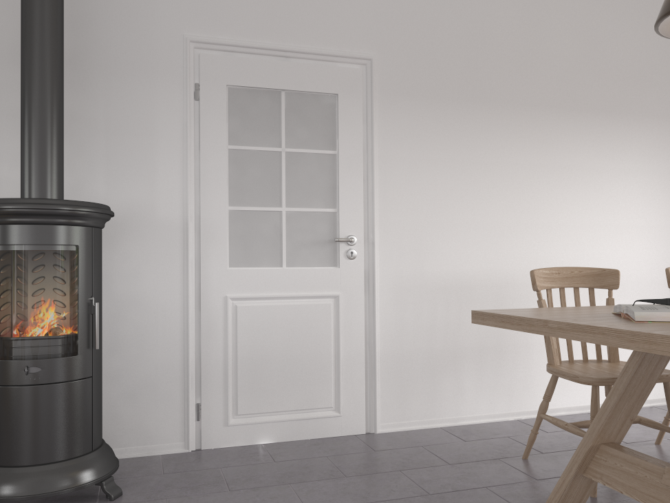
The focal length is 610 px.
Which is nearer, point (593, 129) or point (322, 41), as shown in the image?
point (322, 41)

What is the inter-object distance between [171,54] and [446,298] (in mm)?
1971

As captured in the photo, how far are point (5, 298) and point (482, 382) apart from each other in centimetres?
251

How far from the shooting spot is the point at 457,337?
11.5 ft

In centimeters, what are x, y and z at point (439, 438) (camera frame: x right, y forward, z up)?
(56, 322, -99)

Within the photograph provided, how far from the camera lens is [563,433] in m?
3.29

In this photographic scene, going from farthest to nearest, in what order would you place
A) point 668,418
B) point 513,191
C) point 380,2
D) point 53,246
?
point 513,191 → point 380,2 → point 668,418 → point 53,246

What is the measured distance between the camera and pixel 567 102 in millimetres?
3771

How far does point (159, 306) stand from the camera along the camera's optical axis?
9.89 ft

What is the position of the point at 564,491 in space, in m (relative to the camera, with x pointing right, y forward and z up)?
(0.85, 2.25, -0.89)

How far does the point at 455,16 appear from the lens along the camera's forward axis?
3.55 m

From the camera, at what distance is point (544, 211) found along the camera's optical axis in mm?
3700

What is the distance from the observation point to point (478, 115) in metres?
3.58

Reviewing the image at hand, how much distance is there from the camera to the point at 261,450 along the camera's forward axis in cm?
305

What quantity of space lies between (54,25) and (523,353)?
2.96 m

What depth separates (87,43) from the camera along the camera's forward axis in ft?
9.68

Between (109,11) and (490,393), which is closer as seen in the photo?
(109,11)

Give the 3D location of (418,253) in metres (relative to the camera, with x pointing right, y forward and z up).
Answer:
(0.47, 3.44, -0.01)

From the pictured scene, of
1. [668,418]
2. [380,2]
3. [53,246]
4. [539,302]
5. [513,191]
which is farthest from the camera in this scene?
[513,191]

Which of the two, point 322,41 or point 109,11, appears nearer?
point 109,11

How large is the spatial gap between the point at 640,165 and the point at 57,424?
364 cm

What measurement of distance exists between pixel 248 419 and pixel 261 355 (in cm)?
33

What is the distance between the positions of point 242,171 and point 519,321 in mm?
1754
